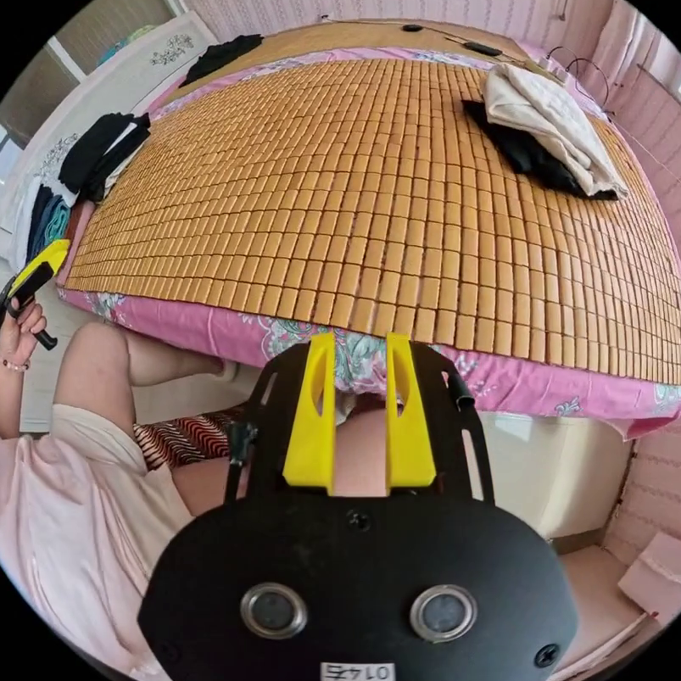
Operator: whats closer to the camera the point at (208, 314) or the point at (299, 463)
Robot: Looks like the point at (299, 463).
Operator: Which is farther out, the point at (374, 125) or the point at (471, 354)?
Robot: The point at (374, 125) is deeper.
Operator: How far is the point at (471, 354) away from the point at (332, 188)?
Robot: 28.3cm
